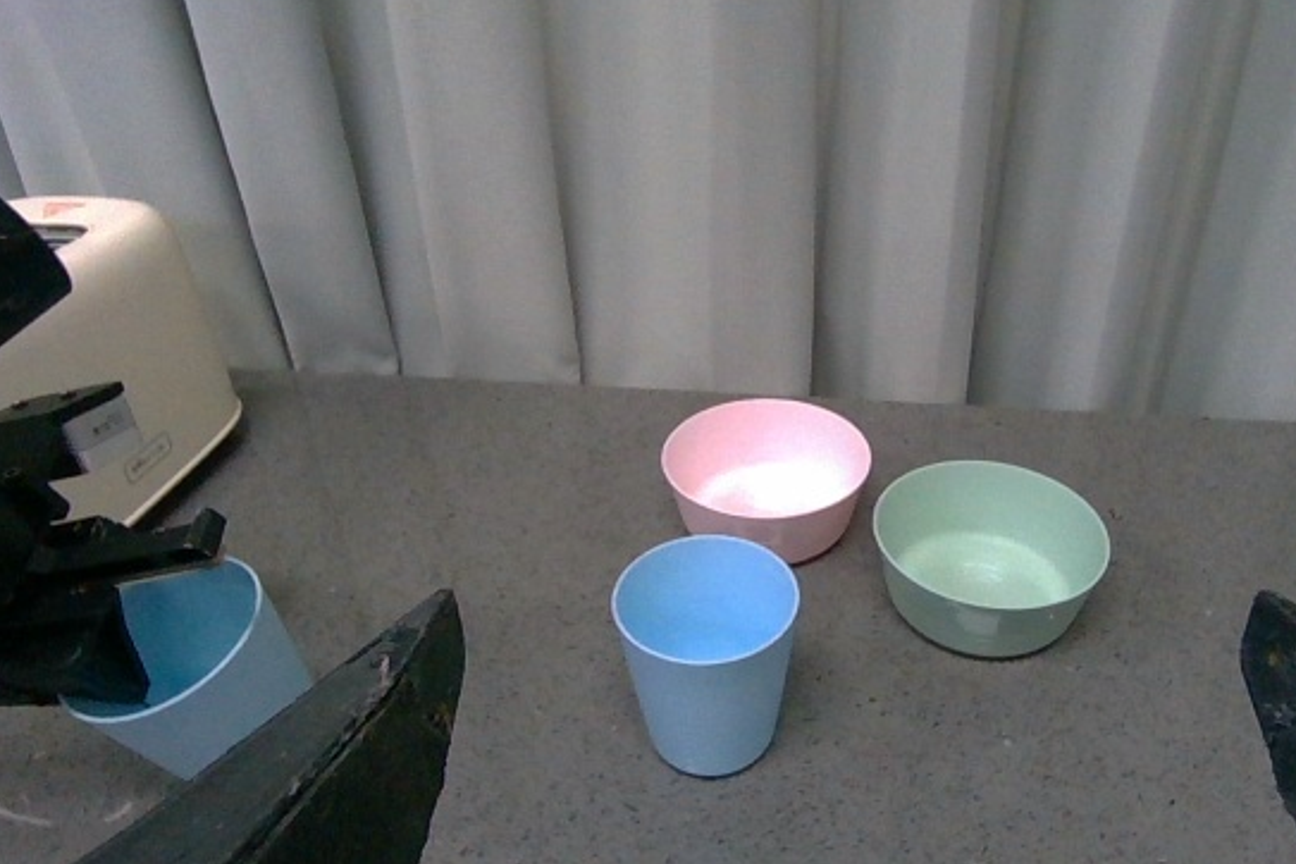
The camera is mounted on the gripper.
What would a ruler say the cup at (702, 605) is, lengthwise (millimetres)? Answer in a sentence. In the real world, the longest dimension of the cup at (702, 605) is about 100 millimetres.
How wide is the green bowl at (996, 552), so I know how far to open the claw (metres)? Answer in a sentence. The green bowl at (996, 552) measures 0.116 metres across.
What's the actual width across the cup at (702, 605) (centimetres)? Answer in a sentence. The span of the cup at (702, 605) from edge to edge is 7.0 centimetres.
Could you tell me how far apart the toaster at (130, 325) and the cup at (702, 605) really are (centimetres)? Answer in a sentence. Taking depth into account, the toaster at (130, 325) and the cup at (702, 605) are 37.0 centimetres apart.
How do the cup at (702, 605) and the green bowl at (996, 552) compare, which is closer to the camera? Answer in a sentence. Looking at the cup at (702, 605) and the green bowl at (996, 552), what sits nearer the lens is the cup.
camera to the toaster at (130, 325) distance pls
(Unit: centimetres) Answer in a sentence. The distance between the lens and the toaster at (130, 325) is 53.3 centimetres.
